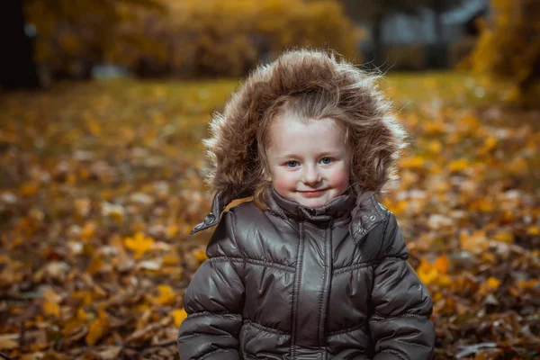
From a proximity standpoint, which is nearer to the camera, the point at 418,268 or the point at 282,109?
the point at 282,109

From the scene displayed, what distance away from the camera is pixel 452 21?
2709 centimetres

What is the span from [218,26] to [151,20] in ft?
5.83

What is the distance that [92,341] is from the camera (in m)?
2.64

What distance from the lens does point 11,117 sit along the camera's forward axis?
7812mm

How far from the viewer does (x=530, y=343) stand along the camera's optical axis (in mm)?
2398

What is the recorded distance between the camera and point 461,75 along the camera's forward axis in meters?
13.4

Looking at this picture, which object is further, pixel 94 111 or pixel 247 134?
pixel 94 111

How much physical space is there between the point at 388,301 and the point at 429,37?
27426 mm

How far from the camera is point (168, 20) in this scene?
14641 mm

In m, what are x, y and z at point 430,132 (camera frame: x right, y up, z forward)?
(1.77, 0.52, 6.35)

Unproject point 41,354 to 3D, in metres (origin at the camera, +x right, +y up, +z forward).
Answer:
(-0.98, -0.75, 2.49)

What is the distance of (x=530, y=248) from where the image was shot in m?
3.46

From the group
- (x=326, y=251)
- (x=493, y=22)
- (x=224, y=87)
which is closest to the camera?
(x=326, y=251)

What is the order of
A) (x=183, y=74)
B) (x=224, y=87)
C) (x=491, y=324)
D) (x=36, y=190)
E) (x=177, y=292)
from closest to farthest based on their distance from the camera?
(x=491, y=324), (x=177, y=292), (x=36, y=190), (x=224, y=87), (x=183, y=74)

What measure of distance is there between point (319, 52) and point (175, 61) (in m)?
13.3

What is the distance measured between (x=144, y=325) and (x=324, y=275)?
1289 mm

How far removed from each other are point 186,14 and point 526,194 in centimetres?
1199

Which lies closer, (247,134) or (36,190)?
(247,134)

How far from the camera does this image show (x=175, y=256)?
3.49 metres

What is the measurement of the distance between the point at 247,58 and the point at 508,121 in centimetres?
955

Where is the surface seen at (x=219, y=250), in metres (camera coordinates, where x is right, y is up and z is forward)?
(-0.17, -0.24, 1.93)

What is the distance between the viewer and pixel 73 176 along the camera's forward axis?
528 centimetres
